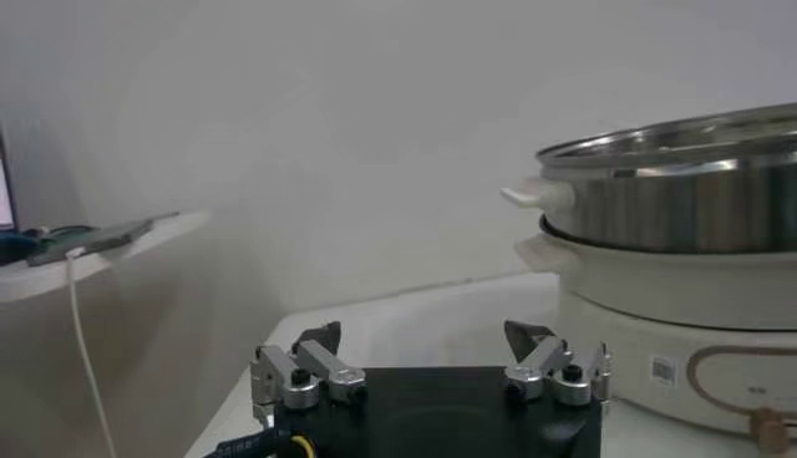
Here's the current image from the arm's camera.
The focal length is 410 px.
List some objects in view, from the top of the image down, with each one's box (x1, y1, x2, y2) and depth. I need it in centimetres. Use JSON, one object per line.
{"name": "stainless steel steamer pot", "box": [502, 103, 797, 254], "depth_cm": 25.1}
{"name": "white electric cooker", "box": [502, 105, 797, 438], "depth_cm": 27.5}
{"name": "monitor", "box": [0, 129, 16, 230], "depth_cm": 59.7}
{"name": "gray flat device", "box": [27, 219, 153, 266], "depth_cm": 37.1}
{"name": "white charging cable", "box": [66, 248, 117, 458], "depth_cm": 33.9}

